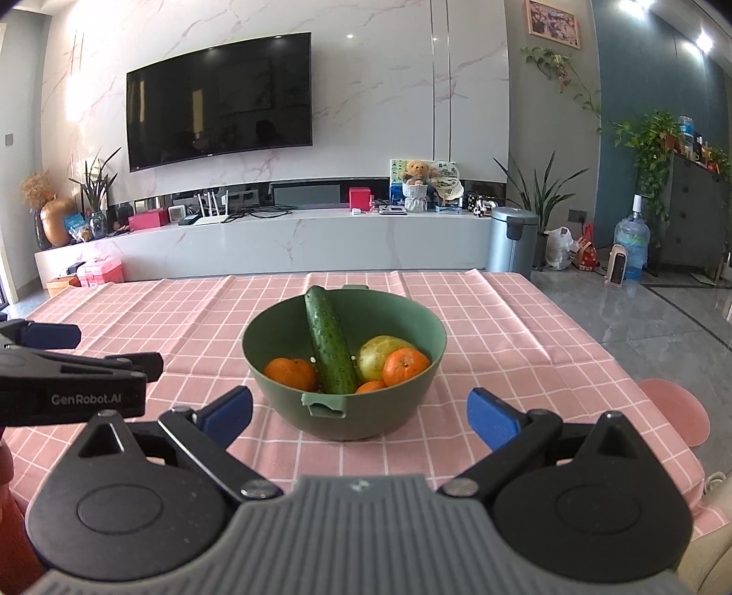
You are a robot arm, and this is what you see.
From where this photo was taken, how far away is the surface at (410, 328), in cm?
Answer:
Its depth is about 37.7 centimetres.
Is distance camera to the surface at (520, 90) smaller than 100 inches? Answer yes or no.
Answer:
Yes
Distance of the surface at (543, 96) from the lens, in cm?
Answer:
About 166.4 centimetres.
